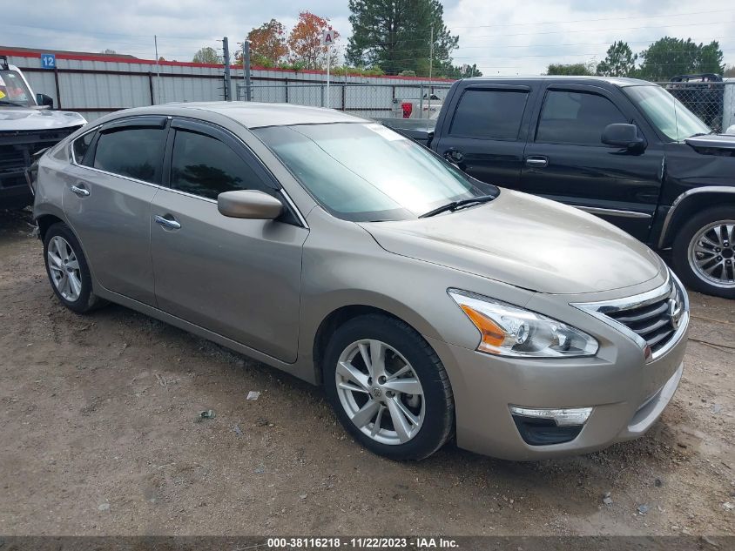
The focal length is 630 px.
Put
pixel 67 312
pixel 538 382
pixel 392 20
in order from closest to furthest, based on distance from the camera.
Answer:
pixel 538 382
pixel 67 312
pixel 392 20

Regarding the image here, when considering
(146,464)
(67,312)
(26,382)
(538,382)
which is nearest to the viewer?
(538,382)

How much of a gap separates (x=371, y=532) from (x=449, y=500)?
409mm

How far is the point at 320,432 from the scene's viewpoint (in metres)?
3.36

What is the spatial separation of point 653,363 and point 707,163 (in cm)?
350

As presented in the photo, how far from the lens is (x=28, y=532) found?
8.51ft

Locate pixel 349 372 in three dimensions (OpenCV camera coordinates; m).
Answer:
(-0.09, 0.47, 3.08)

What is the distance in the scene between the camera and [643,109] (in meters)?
5.81

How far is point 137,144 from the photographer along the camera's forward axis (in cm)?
426

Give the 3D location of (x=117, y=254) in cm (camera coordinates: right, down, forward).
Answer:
(-168, -14, 424)

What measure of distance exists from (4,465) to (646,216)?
5.21m

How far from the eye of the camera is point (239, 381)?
392 centimetres

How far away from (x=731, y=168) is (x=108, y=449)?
17.2 ft

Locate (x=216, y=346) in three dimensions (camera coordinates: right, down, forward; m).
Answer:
(-1.06, 0.50, 4.41)

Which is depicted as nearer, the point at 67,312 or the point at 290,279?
the point at 290,279

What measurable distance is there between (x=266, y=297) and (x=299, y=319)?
0.25m

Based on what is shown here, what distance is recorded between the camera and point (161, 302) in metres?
4.03

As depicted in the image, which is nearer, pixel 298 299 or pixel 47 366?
pixel 298 299

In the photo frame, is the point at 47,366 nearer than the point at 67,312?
Yes

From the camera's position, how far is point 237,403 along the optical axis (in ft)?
12.0

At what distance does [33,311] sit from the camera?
5.12 metres

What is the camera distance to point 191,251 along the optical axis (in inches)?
145

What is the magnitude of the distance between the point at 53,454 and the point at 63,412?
456 millimetres
